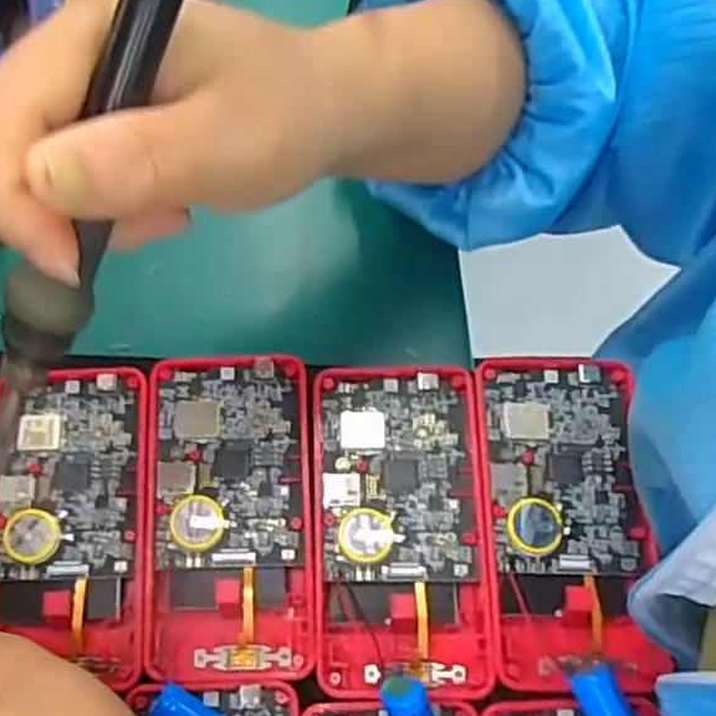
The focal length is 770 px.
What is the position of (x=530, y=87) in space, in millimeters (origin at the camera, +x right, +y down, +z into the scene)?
(58, -92, 283)

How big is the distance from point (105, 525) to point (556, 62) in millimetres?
225

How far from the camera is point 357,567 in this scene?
28.1 centimetres

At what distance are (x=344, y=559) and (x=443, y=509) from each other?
0.137ft

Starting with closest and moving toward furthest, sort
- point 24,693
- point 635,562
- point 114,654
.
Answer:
point 24,693, point 114,654, point 635,562

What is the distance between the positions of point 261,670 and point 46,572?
89mm

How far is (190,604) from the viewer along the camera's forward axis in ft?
0.904

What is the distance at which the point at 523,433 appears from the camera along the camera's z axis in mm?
306

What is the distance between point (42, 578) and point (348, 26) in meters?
0.217

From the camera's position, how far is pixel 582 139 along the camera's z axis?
27.2 cm

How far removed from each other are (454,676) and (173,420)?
0.142 meters

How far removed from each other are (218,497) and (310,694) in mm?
79

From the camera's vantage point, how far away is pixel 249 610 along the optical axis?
278mm

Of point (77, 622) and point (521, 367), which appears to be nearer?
point (77, 622)

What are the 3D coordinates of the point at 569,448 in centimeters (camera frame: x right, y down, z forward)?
(8.1, 3.6, 30.7)

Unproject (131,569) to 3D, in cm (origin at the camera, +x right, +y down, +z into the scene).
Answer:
(-8.5, 8.0, 27.8)

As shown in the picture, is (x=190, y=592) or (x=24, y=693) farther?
(x=190, y=592)

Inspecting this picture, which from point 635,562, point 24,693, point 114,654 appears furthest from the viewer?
point 635,562

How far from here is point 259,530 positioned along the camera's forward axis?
11.25 inches

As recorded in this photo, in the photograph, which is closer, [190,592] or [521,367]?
[190,592]

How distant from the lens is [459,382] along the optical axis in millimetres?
311

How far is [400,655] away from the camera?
0.897 ft

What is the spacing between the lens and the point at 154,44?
0.575 ft
